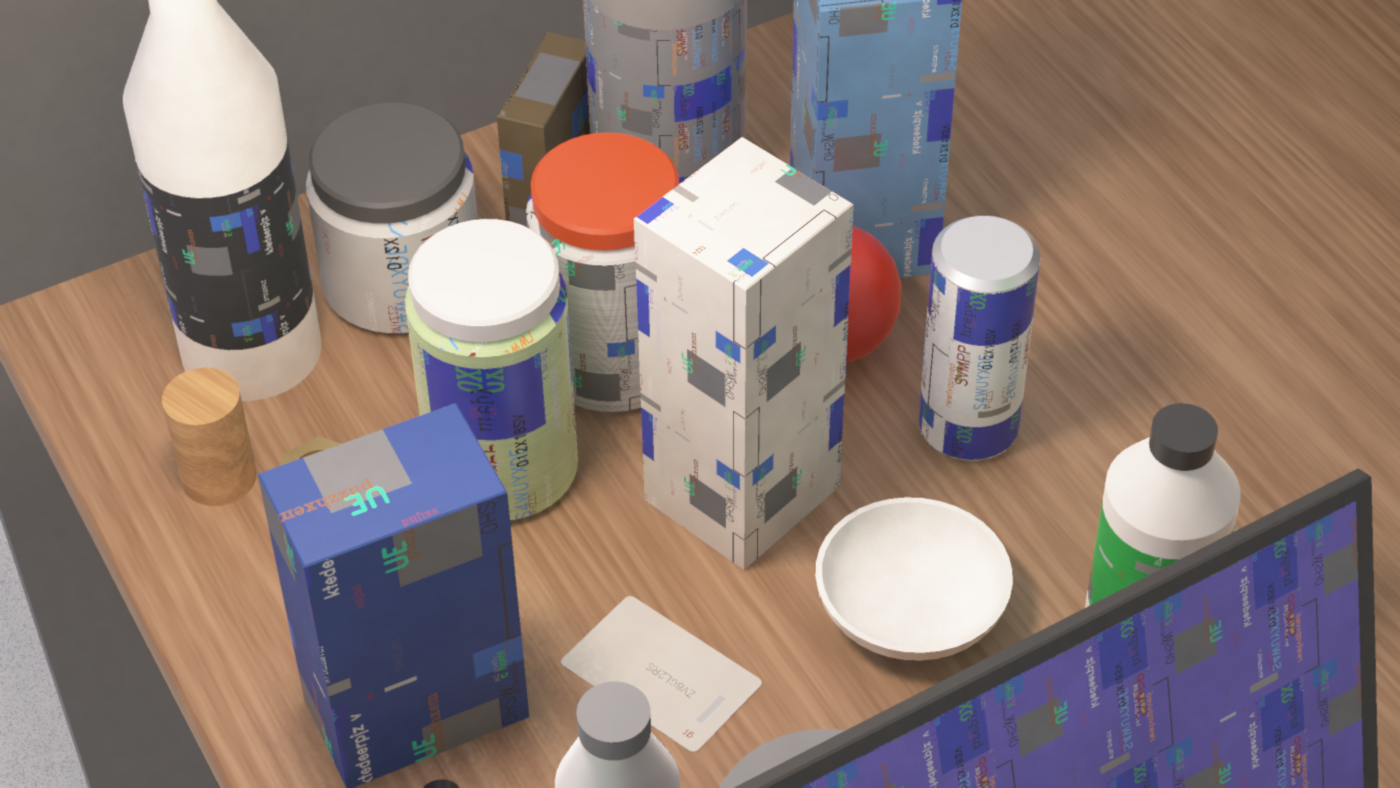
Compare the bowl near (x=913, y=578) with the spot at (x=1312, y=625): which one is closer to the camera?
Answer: the spot at (x=1312, y=625)
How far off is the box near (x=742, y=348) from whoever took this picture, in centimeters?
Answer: about 120 cm
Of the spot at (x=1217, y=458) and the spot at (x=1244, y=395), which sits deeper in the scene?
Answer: the spot at (x=1244, y=395)
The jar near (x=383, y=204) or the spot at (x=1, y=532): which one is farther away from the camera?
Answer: the spot at (x=1, y=532)
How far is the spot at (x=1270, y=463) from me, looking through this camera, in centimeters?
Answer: about 136 cm
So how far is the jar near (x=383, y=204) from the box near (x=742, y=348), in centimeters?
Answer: about 26 cm
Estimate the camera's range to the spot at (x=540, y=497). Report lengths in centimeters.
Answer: about 133 cm
